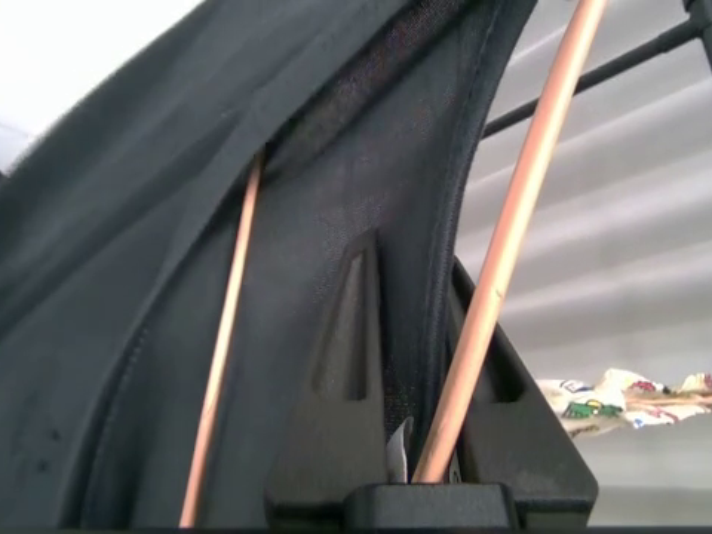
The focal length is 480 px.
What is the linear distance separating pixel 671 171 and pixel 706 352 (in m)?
0.434

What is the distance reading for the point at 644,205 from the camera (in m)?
1.160

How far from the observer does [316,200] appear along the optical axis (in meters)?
0.160

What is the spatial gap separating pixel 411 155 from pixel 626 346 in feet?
3.865

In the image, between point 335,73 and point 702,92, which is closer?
point 335,73

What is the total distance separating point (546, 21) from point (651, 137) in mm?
491

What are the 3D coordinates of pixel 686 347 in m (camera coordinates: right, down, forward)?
(0.718, 0.176, 1.025)

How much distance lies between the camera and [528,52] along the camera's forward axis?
4.568 feet

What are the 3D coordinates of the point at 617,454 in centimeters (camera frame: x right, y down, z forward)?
(59.0, 42.3, 106.3)

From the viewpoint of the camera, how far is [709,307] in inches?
39.83

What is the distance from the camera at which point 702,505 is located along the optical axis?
93.6 cm

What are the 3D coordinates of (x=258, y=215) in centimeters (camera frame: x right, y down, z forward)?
(-3.5, -1.8, 17.2)

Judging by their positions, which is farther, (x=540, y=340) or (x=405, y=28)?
(x=540, y=340)

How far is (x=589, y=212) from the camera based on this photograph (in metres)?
1.260

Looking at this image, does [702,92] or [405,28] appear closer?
[405,28]

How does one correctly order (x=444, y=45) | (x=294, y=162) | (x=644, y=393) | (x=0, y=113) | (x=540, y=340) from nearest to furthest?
(x=444, y=45) → (x=294, y=162) → (x=644, y=393) → (x=0, y=113) → (x=540, y=340)

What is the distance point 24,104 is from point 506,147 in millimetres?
1230

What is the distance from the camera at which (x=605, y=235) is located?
1211 mm

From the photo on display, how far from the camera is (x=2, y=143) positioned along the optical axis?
0.968 metres

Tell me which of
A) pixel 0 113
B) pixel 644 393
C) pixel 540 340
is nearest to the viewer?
pixel 644 393

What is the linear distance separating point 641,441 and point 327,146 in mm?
1157

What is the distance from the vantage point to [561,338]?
4.016 feet

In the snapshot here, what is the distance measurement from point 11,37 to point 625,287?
5.007 ft
